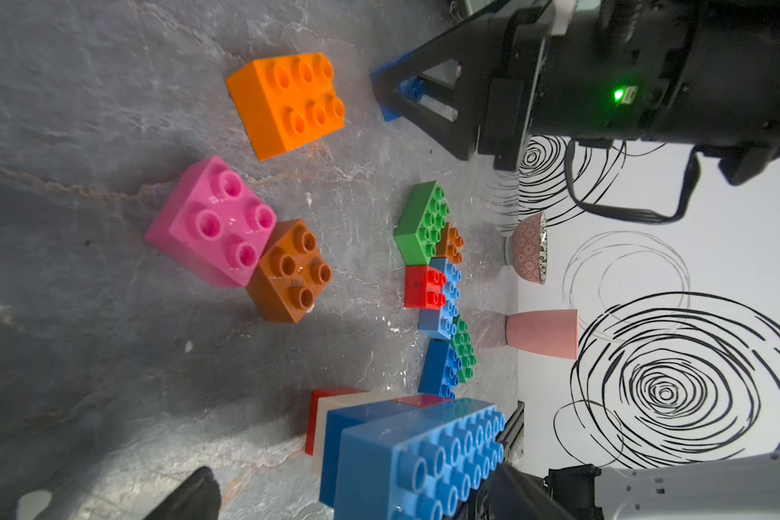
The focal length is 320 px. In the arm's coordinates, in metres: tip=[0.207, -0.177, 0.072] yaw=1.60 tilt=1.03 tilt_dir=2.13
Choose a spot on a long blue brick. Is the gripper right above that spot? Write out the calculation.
Long blue brick: at (415, 474)
Spot straight below the gripper: (352, 475)
Offset right in the image ≈ 0.007 m
Offset up in the image ≈ 0.002 m
Image right, in the arm's axes = (cos(yaw), sin(yaw)) = (cos(1.60), sin(1.60)) = (-0.029, 1.000)
Image up, in the arm's axes = (-sin(yaw), cos(yaw)) = (-1.000, -0.029)
Move = offset right · image right + offset up · image up = 0.007 · (-0.029, 1.000) + 0.002 · (-1.000, -0.029) = (-0.002, 0.007) m
Target = tip + move = (0.207, -0.177) + (-0.002, 0.007) = (0.205, -0.170) m
Distance to move = √((-0.002)² + 0.007²) = 0.007 m
Lined up (within 0.02 m)? 0.007 < 0.02, so yes
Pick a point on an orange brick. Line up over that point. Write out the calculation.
Orange brick: at (289, 103)
Spot straight below the gripper: (352, 475)
Offset right in the image ≈ 0.021 m, after correcting for the viewing angle (in raw pixels, the point is left of the landing spot)
Offset up in the image ≈ 0.124 m
Image right, in the arm's axes = (cos(yaw), sin(yaw)) = (cos(1.60), sin(1.60)) = (-0.029, 1.000)
Image up, in the arm's axes = (-sin(yaw), cos(yaw)) = (-1.000, -0.029)
Move = offset right · image right + offset up · image up = 0.021 · (-0.029, 1.000) + 0.124 · (-1.000, -0.029) = (-0.125, 0.017) m
Target = tip + move = (0.207, -0.177) + (-0.125, 0.017) = (0.082, -0.160) m
Distance to move = √((-0.125)² + 0.017²) = 0.126 m
Lined up before moving (within 0.02 m)? 0.126 ≥ 0.02, so no
